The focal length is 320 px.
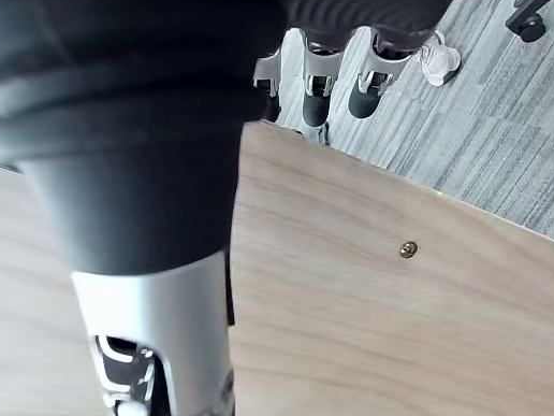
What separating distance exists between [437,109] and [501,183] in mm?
360

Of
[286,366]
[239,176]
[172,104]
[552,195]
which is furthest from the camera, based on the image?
[552,195]

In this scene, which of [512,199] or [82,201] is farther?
[512,199]

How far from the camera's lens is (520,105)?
0.831 m

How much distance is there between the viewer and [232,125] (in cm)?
6.0

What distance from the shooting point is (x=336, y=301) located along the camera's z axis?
0.202 meters

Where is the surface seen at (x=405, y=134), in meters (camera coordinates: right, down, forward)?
(0.462, -0.263, 1.176)

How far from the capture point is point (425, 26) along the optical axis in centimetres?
8.7

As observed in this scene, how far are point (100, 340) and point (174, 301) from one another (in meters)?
0.019

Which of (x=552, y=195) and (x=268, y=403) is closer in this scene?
(x=268, y=403)

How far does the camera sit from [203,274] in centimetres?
6.5

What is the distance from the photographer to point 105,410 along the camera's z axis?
7.48 inches

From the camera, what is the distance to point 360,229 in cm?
19.2

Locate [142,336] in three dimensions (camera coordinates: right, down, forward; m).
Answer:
(-0.027, 0.025, 0.063)

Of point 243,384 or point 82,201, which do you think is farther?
point 243,384

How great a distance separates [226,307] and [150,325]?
0.060 feet

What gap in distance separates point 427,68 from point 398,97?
156 millimetres

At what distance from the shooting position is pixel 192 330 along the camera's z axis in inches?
2.60

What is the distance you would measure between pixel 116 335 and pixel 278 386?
0.176 m

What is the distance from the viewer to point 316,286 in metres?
0.196

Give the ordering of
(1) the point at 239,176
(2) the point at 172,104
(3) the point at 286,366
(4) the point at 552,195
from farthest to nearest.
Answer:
(4) the point at 552,195, (3) the point at 286,366, (1) the point at 239,176, (2) the point at 172,104

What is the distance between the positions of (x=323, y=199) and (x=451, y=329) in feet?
0.426

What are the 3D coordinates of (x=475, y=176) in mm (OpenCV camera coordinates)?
(532, -84, 883)
